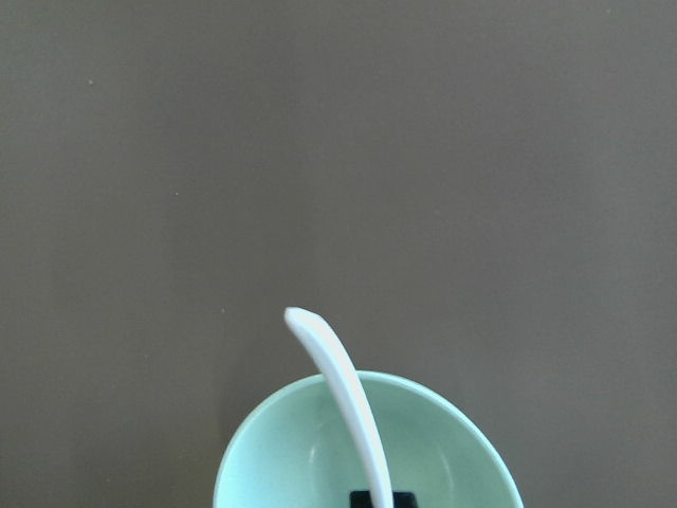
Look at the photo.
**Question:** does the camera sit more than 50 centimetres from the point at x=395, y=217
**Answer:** No.

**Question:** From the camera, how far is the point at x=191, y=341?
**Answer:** 29.0 centimetres.

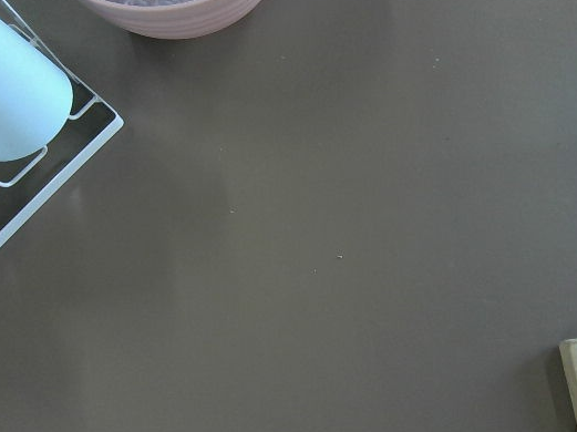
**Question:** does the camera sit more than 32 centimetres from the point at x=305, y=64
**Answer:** Yes.

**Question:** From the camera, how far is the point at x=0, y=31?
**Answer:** 28.1 centimetres.

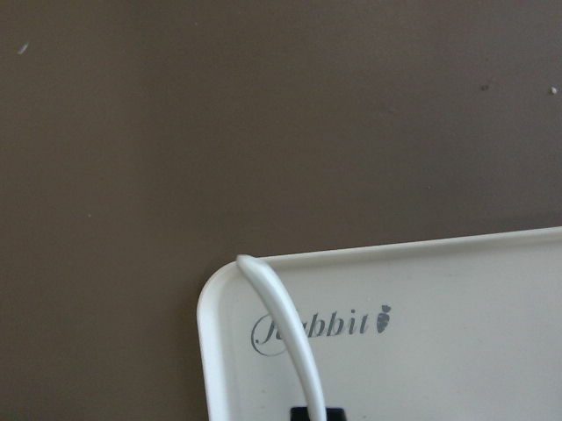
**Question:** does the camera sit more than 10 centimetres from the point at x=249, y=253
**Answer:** Yes.

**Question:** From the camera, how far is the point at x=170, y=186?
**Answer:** 26.6 centimetres.

